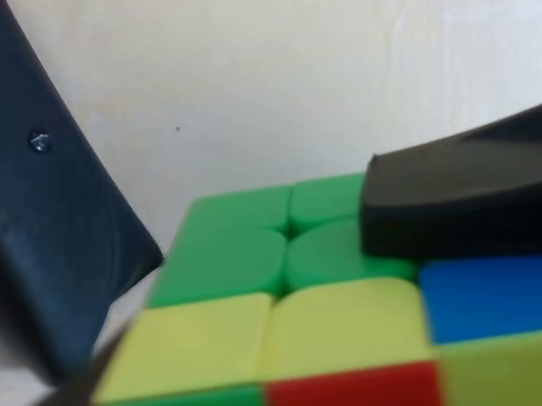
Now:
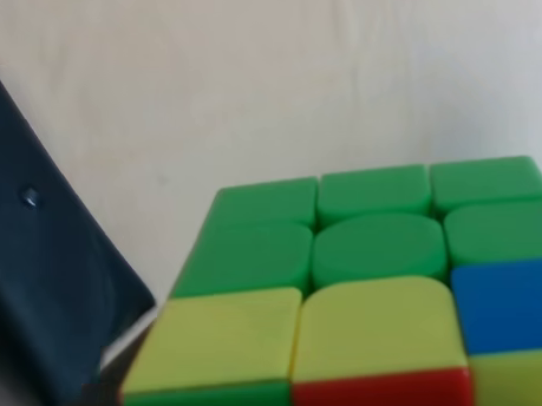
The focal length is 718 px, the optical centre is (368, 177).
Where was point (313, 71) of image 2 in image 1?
[343, 26]
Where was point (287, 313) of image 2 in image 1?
moved
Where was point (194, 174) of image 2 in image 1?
[211, 127]
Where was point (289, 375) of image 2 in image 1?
moved
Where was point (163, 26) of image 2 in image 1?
out of view
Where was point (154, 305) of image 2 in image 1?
[161, 262]
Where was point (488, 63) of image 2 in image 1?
[523, 30]
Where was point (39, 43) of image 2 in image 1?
out of view
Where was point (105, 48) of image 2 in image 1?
out of view
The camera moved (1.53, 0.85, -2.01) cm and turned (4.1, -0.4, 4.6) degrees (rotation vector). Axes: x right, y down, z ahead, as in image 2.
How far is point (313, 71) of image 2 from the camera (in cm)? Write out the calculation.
Same point in image 1: (343, 26)
Lens distortion: small
Without the rotation = (343, 26) rotated by (-4.1, 0.4, -4.6) degrees = (338, 81)
Disparity in x = 338 − 313 = 25 px
Pixels from centre = 338 − 368 = -30 px
Depth = (focal length × move right − pixels from centre × move ahead) / disparity = (718 × 1.53 − (-30) × (-2.01)) / 25 = (1098.54 − 60.3) / 25 = 1038.24 / 25 = 41.5 cm
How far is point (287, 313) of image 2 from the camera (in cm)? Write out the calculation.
Same point in image 1: it moved, so can't triangulate
Depth by eye ≈ 8.7 cm
